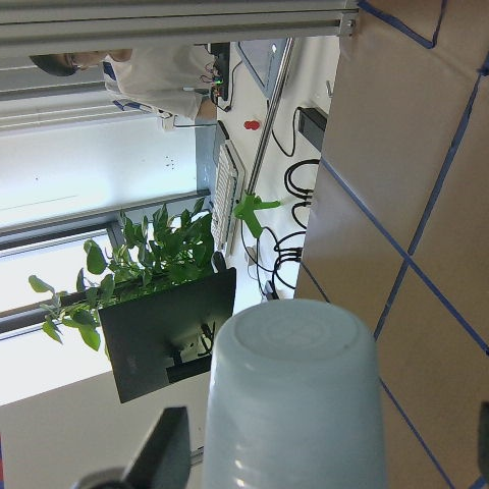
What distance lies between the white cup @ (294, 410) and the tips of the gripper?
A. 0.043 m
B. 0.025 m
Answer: B. 0.025 m
